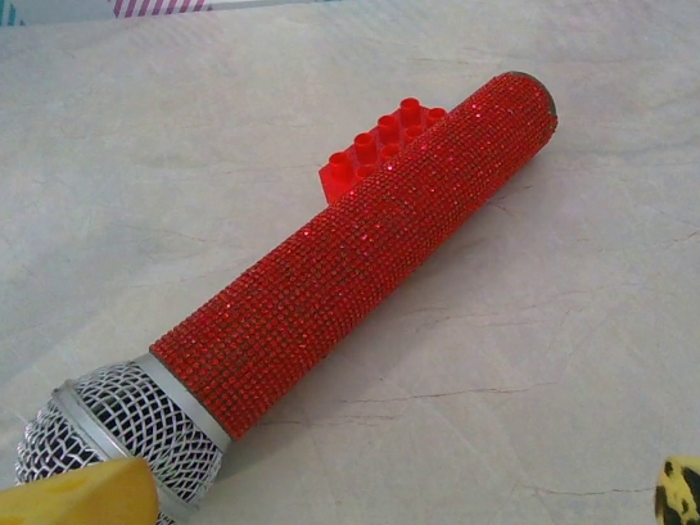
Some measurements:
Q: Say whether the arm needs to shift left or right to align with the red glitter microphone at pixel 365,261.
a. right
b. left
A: b
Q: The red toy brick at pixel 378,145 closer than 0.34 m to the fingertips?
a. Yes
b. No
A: a
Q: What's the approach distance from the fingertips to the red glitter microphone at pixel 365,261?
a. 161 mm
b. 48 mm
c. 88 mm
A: c
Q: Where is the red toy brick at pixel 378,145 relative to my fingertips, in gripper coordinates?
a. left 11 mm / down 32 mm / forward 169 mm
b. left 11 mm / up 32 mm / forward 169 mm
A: b
